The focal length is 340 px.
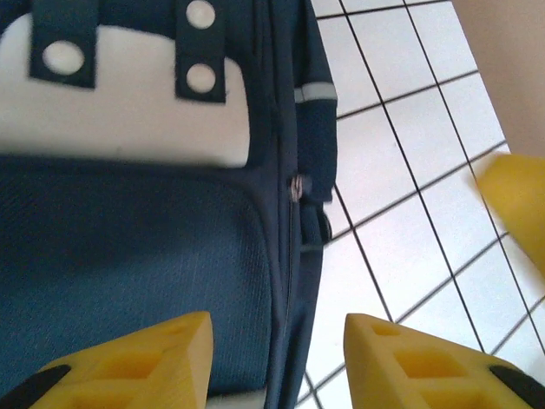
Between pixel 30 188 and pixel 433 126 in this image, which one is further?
pixel 433 126

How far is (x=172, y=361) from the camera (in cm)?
6.6

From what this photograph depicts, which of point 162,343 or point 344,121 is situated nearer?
point 162,343

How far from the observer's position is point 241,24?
19.1 centimetres

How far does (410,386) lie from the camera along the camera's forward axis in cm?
5.8

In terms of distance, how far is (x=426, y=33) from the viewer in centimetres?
41.3

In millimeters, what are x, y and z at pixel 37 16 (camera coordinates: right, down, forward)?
(-101, -81, 147)

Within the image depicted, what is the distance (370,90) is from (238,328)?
288mm

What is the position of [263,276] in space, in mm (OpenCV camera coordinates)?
(-4, 35, 166)

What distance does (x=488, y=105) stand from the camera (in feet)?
1.471

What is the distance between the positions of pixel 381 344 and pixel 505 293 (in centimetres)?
42.4

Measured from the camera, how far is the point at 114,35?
0.528 ft

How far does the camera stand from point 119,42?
0.161 m

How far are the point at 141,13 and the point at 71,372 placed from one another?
168mm

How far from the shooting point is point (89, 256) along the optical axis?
134 millimetres

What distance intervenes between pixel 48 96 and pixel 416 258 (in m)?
0.332

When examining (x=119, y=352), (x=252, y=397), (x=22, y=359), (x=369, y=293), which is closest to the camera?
(x=119, y=352)

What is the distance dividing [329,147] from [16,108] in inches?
7.03

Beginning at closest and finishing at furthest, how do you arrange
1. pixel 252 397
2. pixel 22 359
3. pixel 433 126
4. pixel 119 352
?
pixel 119 352 < pixel 22 359 < pixel 252 397 < pixel 433 126

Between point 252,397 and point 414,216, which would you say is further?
point 414,216

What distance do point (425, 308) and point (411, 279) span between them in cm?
3.4

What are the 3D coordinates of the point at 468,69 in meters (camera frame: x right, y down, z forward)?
(0.253, -0.174, 0.441)

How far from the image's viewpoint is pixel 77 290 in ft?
0.436
